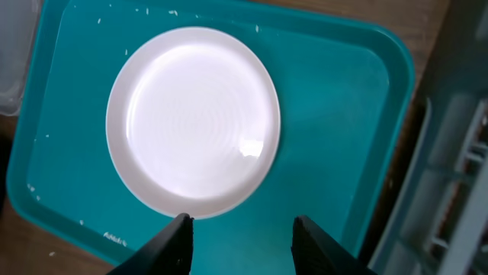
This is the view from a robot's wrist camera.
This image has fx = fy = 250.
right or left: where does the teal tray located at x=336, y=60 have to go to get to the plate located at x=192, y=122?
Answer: left
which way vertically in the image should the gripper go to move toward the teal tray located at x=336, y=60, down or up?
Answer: up
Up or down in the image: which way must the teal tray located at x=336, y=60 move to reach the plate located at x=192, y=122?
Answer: down
